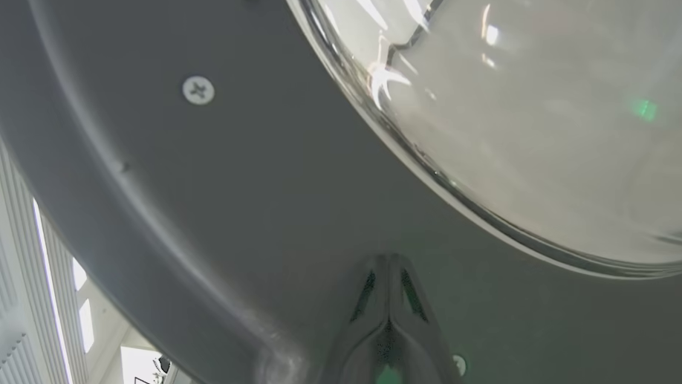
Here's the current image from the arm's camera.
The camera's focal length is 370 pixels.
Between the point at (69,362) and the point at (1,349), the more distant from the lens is the point at (69,362).
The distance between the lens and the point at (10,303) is 2.56 meters.
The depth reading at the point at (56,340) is 2.97 meters.
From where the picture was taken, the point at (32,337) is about 2.74 meters away.
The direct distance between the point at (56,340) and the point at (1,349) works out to 0.49 meters.
